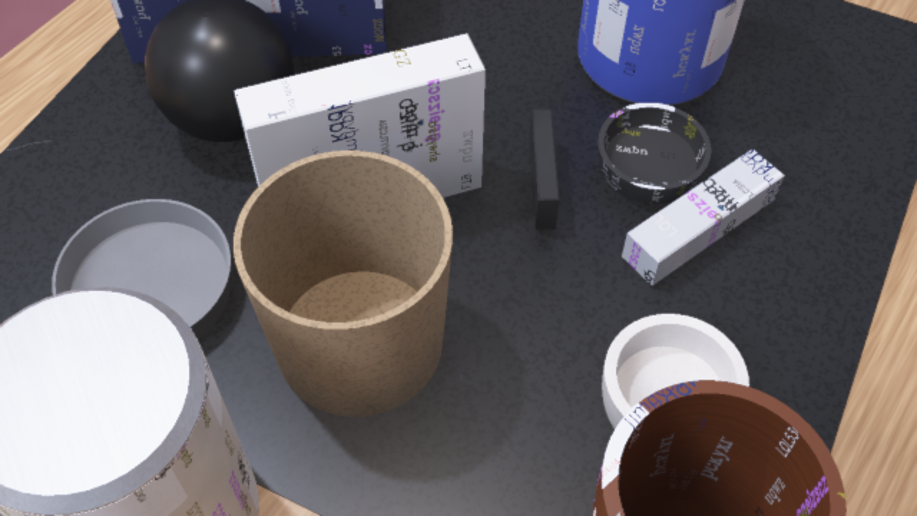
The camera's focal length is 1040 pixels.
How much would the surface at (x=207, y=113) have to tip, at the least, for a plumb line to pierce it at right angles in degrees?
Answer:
80°
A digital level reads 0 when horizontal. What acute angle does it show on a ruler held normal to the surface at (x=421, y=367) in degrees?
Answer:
3°
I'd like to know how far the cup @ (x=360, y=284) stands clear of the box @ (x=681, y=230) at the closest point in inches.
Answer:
3.4 inches
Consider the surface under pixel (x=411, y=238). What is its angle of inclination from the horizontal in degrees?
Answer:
87°
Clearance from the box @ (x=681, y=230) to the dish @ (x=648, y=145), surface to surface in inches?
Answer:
0.2 inches
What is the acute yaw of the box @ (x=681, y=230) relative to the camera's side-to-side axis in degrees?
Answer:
38°
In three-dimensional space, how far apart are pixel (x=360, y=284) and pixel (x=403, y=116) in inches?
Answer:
3.0 inches
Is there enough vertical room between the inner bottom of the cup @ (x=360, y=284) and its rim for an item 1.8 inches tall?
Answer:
Yes
